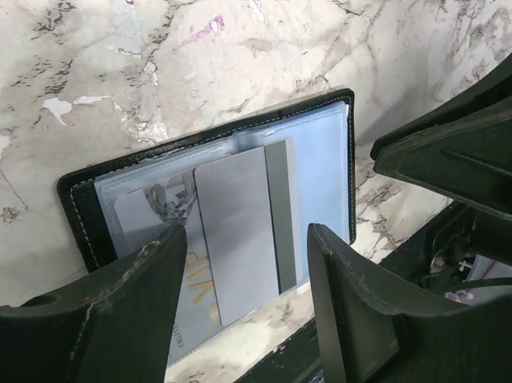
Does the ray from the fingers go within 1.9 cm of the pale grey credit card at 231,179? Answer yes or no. yes
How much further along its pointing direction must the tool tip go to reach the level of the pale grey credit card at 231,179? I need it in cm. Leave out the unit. 2.7
